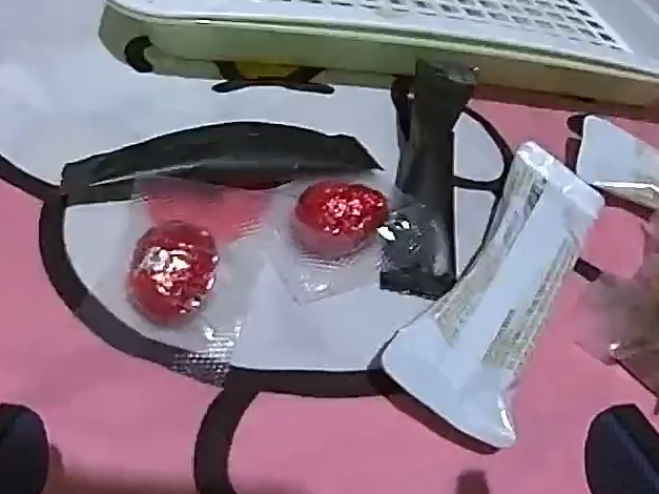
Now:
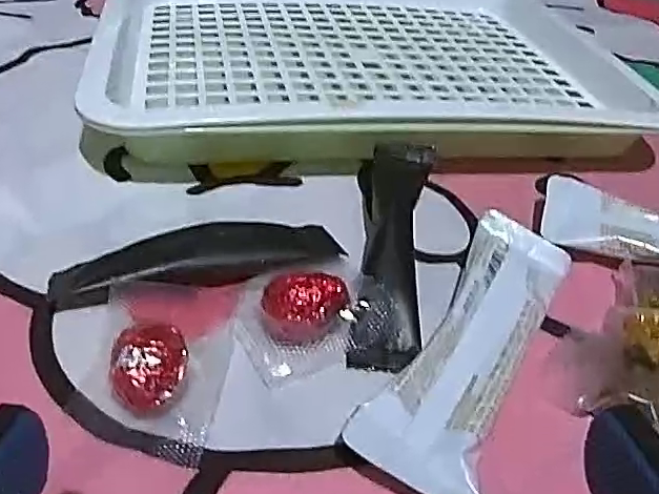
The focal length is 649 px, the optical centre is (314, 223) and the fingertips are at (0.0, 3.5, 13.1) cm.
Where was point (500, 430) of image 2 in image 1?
[535, 370]
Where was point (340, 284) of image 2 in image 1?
[381, 199]
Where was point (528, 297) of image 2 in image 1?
[565, 236]
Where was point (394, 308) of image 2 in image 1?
[433, 230]
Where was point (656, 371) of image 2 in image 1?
out of view
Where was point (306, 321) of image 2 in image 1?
[344, 235]
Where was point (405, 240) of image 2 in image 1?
[444, 160]
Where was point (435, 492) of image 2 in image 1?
[471, 429]
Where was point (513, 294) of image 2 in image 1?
[550, 231]
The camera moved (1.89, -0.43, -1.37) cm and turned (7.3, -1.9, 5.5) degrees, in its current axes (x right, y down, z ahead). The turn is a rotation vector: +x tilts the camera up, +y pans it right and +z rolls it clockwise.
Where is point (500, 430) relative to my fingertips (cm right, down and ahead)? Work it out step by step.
Same point in image 1: (535, 370)
Lens distortion: large, but it has little effect on this depth
Corrected for the turn = (535, 370) rotated by (-7.3, 1.9, -5.5) degrees = (586, 438)
Shift in x = 586 - 500 = 86 px
Pixels from centre = 586 - 314 = 272 px
Depth = (focal length × move right - pixels from centre × move ahead) / shift = (649 × 1.89 - 272 × (-1.37)) / 86 = (1226.61 - (-372.64)) / 86 = 1599.25 / 86 = 18.6 cm
Right of the camera ≈ 5.7 cm
Down from the camera ≈ 6.3 cm
From the fingertips = (right, down, depth) - fingertips = (5.7, 6.3, 18.6) - (0.0, 3.5, 13.1) = (5.7, 2.8, 5.5) cm
Would closing now pinch that exact spot? no
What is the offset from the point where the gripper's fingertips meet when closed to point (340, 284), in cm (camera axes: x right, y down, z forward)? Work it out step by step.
Same point in image 1: (381, 199)
Lens distortion: small
Corrected for the turn = (381, 199) rotated by (-7.3, 1.9, -5.5) degrees = (404, 274)
Shift in x = 404 - 340 = 64 px
Pixels from centre = 404 - 314 = 90 px
Depth = (focal length × move right - pixels from centre × move ahead) / shift = (649 × 1.89 - 90 × (-1.37)) / 64 = (1226.61 - (-123.3)) / 64 = 1349.91 / 64 = 21.1 cm
Right of the camera = (x - centre x) × depth / focal length = (340 - 314) × 21.1 / 649 = 0.8 cm
Down from the camera = (y - centre y) × depth / focal length = (284 - 223) × 21.1 / 649 = 2.0 cm
From the fingertips = (right, down, depth) - fingertips = (0.8, 2.0, 21.1) - (0.0, 3.5, 13.1) = (0.8, -1.5, 8.0) cm
Would closing now pinch that exact spot? no
